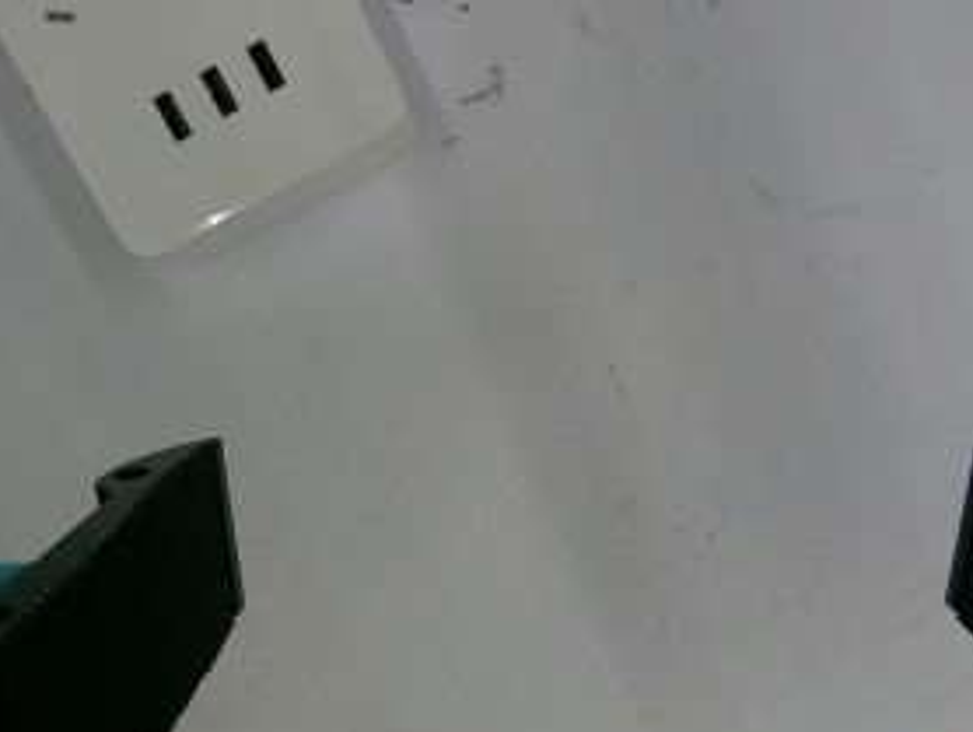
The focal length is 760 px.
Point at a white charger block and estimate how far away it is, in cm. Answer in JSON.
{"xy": [225, 103], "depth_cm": 19.7}
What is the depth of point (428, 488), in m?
0.244
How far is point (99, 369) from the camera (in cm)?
23.5
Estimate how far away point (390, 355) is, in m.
0.237
